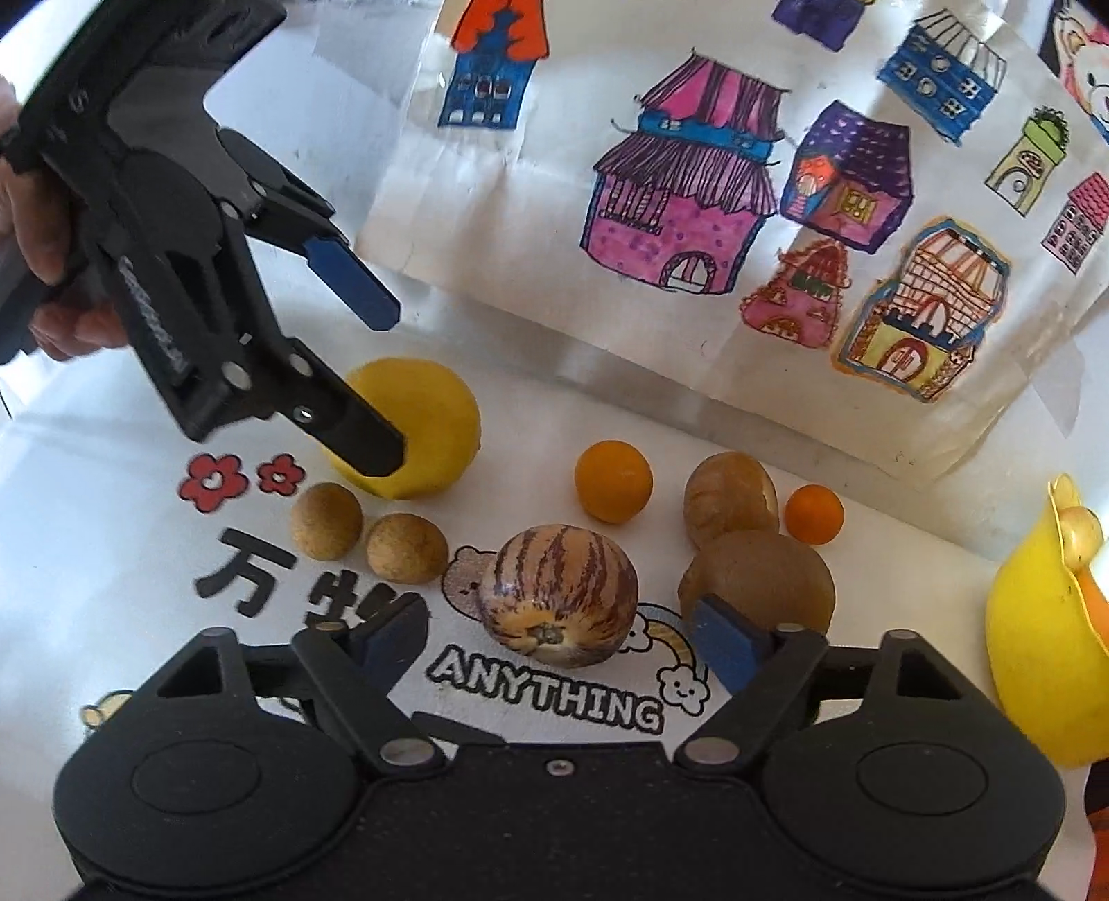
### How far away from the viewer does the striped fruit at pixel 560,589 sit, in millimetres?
The depth of the striped fruit at pixel 560,589 is 153 mm.

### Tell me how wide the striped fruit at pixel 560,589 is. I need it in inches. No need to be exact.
The real-world width of the striped fruit at pixel 560,589 is close to 2 in.

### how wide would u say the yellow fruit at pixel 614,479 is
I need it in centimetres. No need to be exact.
From the image, the width of the yellow fruit at pixel 614,479 is estimated at 3 cm.

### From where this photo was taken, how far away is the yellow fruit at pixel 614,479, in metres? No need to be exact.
The range from the camera to the yellow fruit at pixel 614,479 is 0.22 m.

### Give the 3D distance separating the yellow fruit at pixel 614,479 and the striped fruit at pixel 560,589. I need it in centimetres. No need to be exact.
The direct distance between the yellow fruit at pixel 614,479 and the striped fruit at pixel 560,589 works out to 8 cm.

